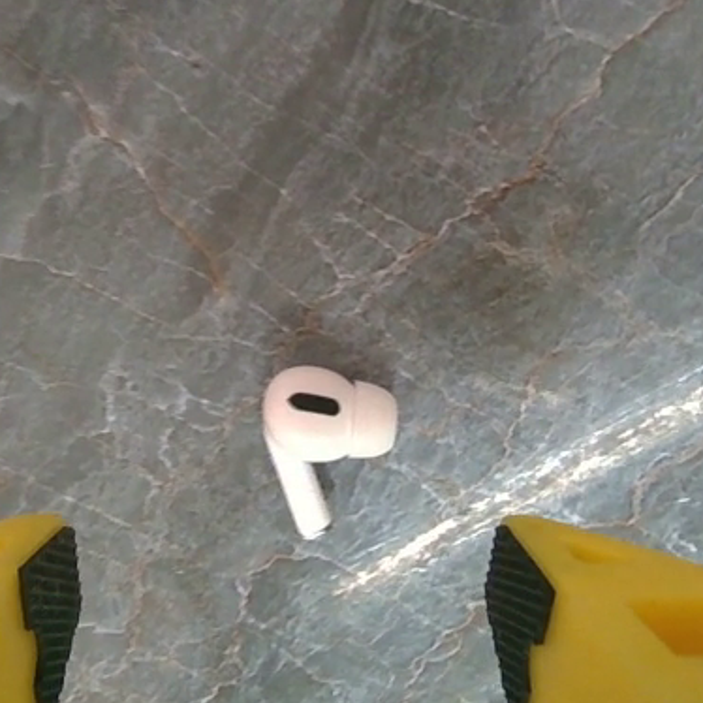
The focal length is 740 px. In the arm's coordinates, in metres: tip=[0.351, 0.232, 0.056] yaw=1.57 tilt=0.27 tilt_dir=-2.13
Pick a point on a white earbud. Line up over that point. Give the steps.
White earbud: at (320, 425)
Going straight down, the gripper lands at: (318, 448)
Offset right in the picture: about 0.001 m
Offset up in the picture: about 0.004 m
Picture right, in the arm's axes = (cos(yaw), sin(yaw)) = (cos(1.57), sin(1.57)) = (0.001, 1.000)
Picture up, in the arm's axes = (-sin(yaw), cos(yaw)) = (-1.000, 0.001)
Move = offset right * picture right + offset up * picture up = 0.001 * (0.001, 1.000) + 0.004 * (-1.000, 0.001) = (-0.004, 0.001) m
Target = tip + move = (0.351, 0.232) + (-0.004, 0.001) = (0.347, 0.233) m
Distance to move = sqrt((-0.004)^2 + 0.001^2) = 0.004 m
Lined up before moving (within 0.02 m)? 0.004 < 0.02, so yes
